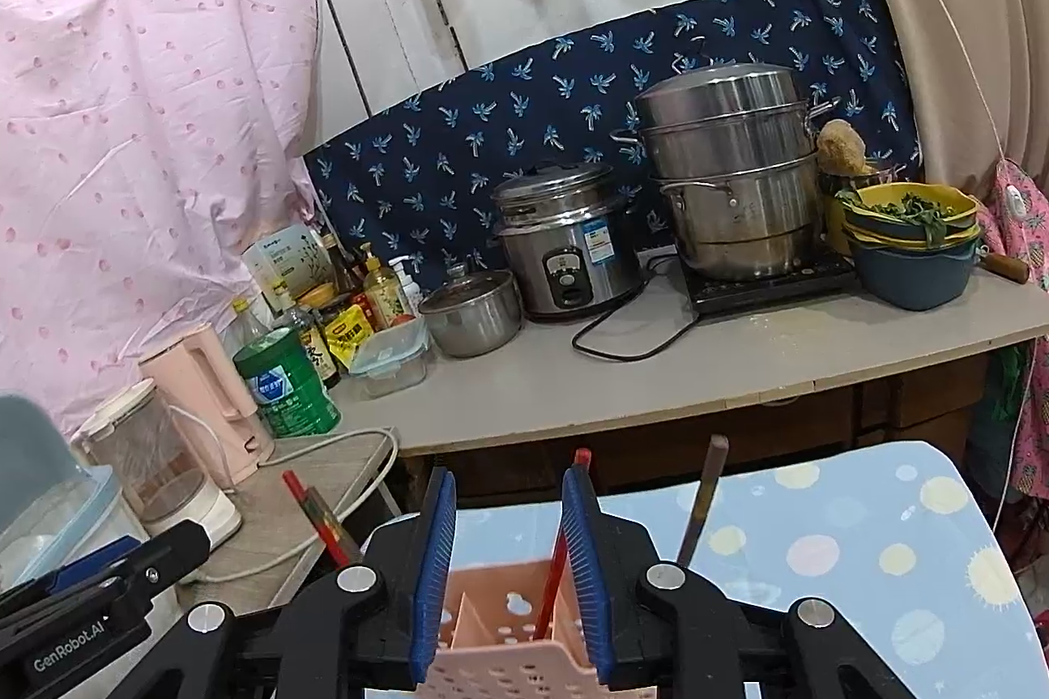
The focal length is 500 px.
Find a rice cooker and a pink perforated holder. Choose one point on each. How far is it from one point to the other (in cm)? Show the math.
Rice cooker: pixel (565, 226), depth ≈ 82.3 cm
Pink perforated holder: pixel (502, 687), depth ≈ 25.5 cm
Offset in the image plane ≈ 43.3 cm
Depth offset = 82.3 − 25.5 = 56.8 cm
Total distance = √(offset in the image plane² + depth offset²) = √(43.3² + 56.8²) = 71.4 cm
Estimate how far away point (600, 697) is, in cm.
25.9
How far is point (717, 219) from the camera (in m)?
0.674
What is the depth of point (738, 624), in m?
0.066
